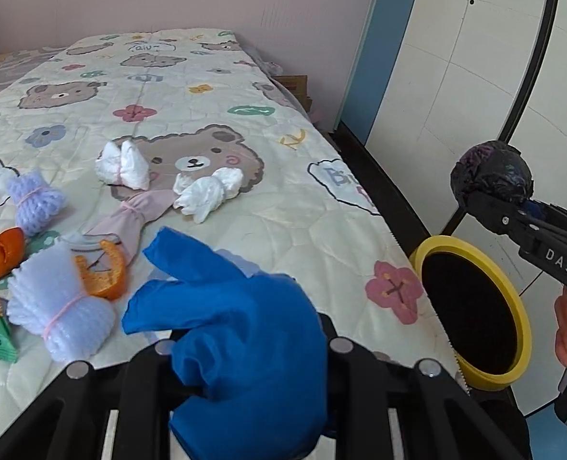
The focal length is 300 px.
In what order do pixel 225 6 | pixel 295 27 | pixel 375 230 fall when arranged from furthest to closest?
pixel 295 27, pixel 225 6, pixel 375 230

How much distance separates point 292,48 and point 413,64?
28.13 inches

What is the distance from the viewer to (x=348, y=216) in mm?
381

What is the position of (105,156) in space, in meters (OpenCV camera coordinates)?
(-0.220, -0.092, 0.310)

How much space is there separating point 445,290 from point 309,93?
1542 millimetres

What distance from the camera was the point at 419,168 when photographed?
3.806ft

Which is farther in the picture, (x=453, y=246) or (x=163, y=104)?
(x=163, y=104)

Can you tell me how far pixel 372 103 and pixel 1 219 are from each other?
1646mm

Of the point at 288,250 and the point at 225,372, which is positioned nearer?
the point at 225,372

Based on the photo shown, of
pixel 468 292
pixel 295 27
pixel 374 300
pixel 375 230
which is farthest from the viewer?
pixel 295 27

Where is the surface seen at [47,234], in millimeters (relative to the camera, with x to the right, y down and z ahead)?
(-239, 7, 230)

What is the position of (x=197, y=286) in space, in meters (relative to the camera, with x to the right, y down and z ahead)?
(-0.028, 0.019, 0.094)

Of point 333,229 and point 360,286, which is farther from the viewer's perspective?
point 333,229

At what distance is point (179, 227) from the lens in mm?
289

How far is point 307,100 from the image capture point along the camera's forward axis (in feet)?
5.565

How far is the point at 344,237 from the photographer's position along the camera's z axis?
1.122ft

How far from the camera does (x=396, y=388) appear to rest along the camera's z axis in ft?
0.228

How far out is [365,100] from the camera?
153.8cm

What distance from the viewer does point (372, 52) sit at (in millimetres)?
1412

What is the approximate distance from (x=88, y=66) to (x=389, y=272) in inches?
40.58

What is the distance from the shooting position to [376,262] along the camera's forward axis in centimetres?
32.8

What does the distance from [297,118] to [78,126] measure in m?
0.439

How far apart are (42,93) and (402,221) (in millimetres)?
1415
